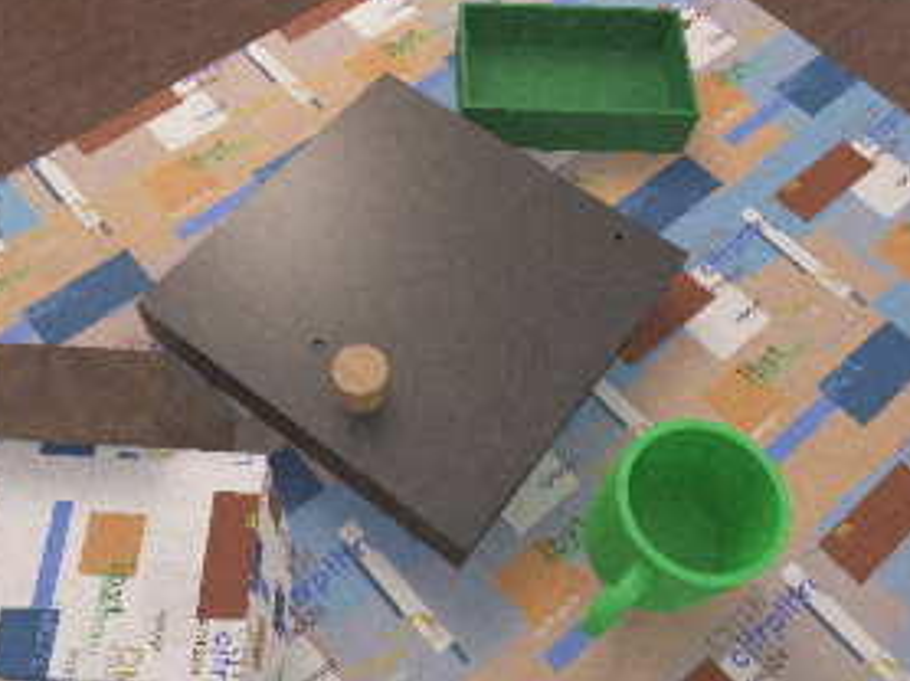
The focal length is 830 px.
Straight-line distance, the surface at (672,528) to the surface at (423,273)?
roughly 18.4cm

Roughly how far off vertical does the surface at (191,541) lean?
roughly 90°

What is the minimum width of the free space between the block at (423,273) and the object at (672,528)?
roughly 3.2cm

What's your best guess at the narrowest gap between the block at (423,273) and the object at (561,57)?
roughly 0.7cm

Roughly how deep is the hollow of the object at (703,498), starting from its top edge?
roughly 6.5cm

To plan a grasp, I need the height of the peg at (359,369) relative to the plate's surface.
roughly 2.1cm

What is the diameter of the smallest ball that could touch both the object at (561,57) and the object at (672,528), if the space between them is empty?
roughly 21.6cm

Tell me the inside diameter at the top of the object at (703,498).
roughly 6.6cm

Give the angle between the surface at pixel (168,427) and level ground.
roughly 89°

